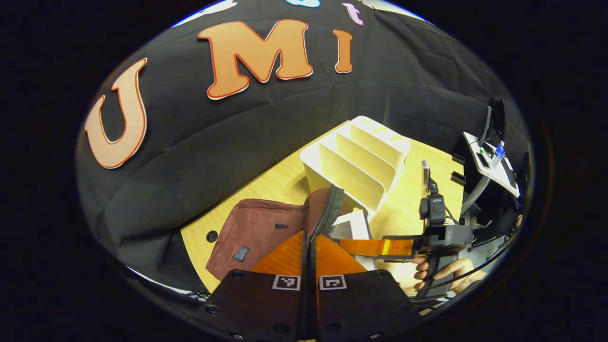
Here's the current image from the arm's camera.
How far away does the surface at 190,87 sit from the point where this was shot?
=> 23.4 centimetres
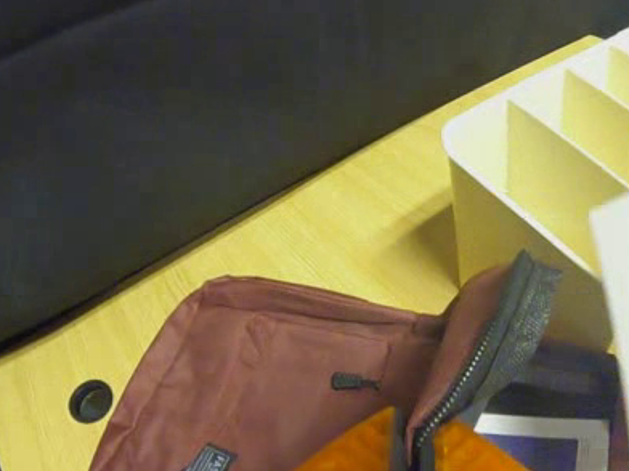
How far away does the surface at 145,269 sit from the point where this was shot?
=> 57.3 centimetres
